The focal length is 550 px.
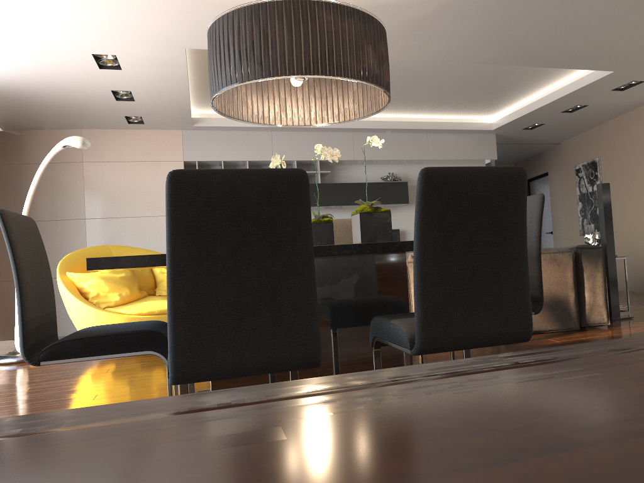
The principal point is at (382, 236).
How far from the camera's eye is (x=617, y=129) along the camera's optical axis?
7.95m

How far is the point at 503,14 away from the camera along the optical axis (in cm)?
423

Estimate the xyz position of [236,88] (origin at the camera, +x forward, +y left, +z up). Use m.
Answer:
(2.24, 0.59, 0.59)

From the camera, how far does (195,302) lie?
1.46 metres

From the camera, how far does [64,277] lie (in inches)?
190

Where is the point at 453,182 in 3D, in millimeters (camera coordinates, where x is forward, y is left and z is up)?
(1660, -213, 162)

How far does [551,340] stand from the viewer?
13.7 ft

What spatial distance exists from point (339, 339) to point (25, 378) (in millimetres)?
2839

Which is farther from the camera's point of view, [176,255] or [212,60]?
[212,60]

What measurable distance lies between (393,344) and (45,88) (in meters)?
5.00

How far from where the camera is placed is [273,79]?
2151mm

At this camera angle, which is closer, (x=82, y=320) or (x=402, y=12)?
(x=402, y=12)

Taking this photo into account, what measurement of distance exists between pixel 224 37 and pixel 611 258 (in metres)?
4.16

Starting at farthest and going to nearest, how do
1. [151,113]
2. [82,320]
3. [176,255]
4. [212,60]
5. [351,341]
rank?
[151,113] > [82,320] > [351,341] > [212,60] > [176,255]

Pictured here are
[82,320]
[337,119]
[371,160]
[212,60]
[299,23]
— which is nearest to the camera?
[299,23]

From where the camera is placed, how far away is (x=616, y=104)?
23.7ft

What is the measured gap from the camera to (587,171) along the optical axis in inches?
346

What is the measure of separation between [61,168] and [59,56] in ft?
8.54

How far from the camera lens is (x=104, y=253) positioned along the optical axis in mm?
5510

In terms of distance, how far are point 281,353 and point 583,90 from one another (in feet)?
19.5

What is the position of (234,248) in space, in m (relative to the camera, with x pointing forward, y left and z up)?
(1.48, 0.40, -0.03)

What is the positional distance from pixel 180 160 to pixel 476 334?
623cm

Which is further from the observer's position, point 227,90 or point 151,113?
point 151,113
